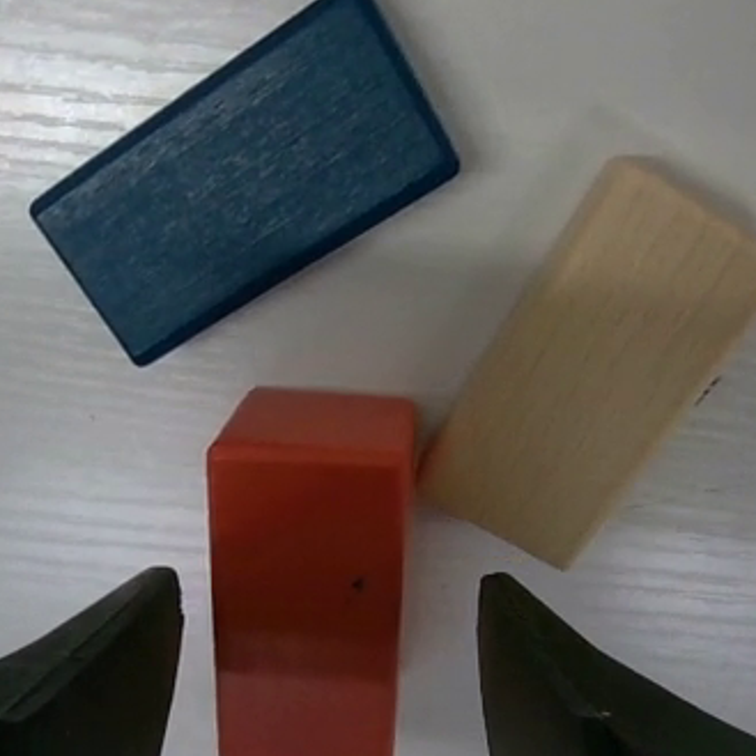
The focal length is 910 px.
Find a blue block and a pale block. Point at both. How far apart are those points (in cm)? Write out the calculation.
Blue block: at (311, 136), depth ~ 12.8 cm
Pale block: at (653, 286), depth ~ 13.1 cm
Gap across the image ~ 5.4 cm
Depth gap = 13.1 - 12.8 = 0.3 cm
Distance = sqrt(gap across the image**2 + depth gap**2) = sqrt(5.4**2 + 0.3**2) = 5.4 cm
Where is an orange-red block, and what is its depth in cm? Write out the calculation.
Pixel: (306, 465)
Edge pixels: (213, 578), (403, 591)
Size in pixels = sqrt((403 - 213)**2 + (591 - 578)**2) = 190 px
Real size ~ 2.9 cm
Distance = focal length * real size / size in pixels = 910 * 2.9 / 190 = 13.9 cm
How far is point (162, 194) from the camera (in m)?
0.133
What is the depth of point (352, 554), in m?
0.135
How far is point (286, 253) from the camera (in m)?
0.134
